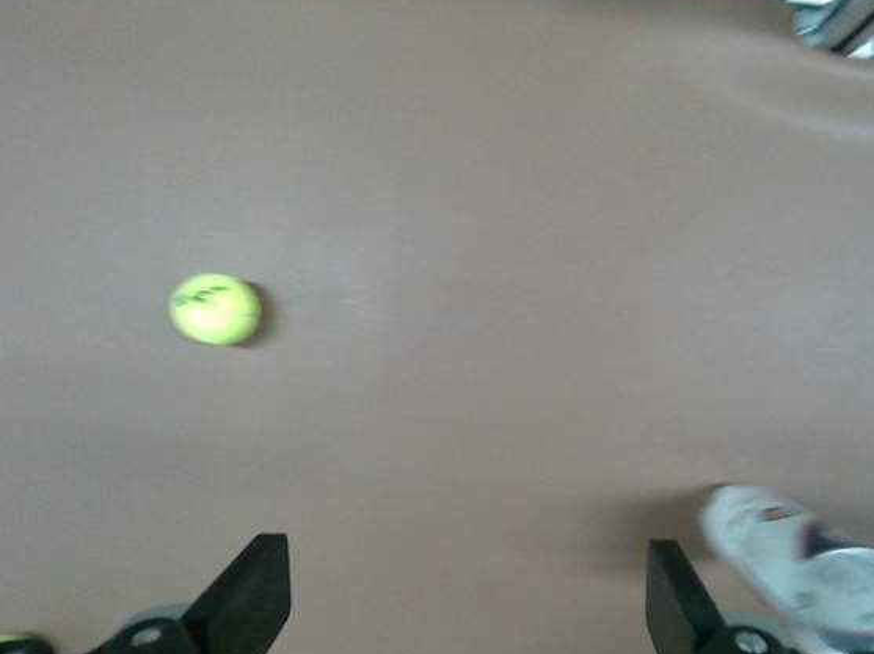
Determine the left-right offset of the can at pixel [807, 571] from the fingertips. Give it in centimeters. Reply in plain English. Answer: Measured left/right from the fingertips, the can at pixel [807, 571] sits 20.8 cm right.
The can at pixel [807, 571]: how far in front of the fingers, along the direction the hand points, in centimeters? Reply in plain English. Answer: The fingertips would draw level with the can at pixel [807, 571] after a forward move of 22.5 cm.
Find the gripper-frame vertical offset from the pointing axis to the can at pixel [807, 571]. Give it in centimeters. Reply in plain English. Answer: The up/down move of the end effector in its own frame that lines it up with the can at pixel [807, 571] is 10.9 cm down.
